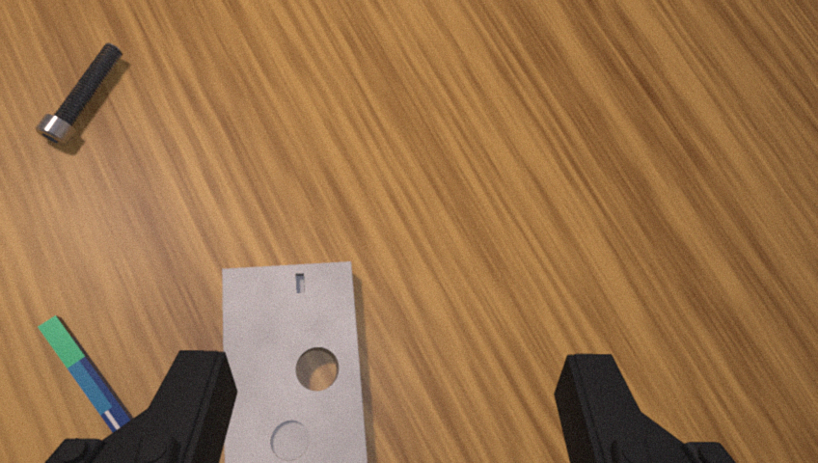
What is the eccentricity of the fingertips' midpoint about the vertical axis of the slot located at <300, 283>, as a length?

66 mm

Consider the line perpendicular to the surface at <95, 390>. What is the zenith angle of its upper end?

0 degrees

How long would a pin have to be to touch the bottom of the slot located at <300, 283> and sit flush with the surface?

7 mm

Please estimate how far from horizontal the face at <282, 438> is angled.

0 degrees

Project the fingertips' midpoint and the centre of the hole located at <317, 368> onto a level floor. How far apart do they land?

16 mm

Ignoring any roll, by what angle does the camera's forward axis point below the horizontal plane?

69 degrees

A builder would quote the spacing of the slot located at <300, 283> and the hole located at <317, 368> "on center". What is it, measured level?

51 mm

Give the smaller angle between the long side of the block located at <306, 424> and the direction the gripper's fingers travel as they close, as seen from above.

83 degrees

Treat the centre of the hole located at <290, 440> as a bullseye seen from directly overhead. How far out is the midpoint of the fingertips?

35 mm

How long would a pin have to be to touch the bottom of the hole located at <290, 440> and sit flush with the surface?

3 mm

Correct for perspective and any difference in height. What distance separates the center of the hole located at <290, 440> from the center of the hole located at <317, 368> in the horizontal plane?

41 mm

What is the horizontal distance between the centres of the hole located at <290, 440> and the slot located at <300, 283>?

88 mm

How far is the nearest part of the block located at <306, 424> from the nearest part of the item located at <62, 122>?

127 mm

